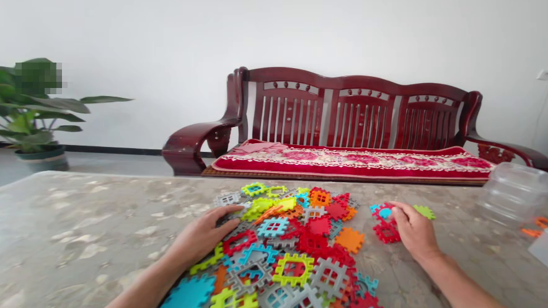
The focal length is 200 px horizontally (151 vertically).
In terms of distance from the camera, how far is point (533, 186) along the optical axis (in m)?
0.305

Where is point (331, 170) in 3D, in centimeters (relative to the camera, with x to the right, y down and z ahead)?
(26.4, 10.2, 89.3)

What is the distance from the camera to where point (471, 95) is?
961 millimetres

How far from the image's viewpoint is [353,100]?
120.2 cm

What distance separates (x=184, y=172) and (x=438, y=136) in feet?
5.182

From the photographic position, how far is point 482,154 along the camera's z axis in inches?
38.18

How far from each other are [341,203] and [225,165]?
64.1 cm

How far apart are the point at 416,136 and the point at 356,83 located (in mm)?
669

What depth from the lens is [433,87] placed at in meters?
1.063

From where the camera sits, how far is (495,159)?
873 millimetres

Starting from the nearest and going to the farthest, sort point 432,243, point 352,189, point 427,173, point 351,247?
point 432,243, point 351,247, point 352,189, point 427,173

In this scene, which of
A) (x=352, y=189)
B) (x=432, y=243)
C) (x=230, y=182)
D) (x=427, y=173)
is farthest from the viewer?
(x=427, y=173)

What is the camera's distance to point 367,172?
0.857m

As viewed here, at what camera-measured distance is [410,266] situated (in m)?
0.321

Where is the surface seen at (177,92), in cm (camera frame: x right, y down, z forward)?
(-74.2, -67.8, 185.2)

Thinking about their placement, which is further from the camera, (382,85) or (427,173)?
(382,85)

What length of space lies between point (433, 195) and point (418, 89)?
1104 mm

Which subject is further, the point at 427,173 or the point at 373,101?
the point at 373,101

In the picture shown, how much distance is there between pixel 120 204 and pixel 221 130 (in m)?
0.677

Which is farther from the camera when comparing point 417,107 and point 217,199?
point 417,107

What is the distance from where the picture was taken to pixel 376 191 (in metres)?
0.533

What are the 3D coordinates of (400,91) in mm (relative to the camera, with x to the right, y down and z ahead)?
(845, -569, 1105)

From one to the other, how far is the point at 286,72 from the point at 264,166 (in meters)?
0.804
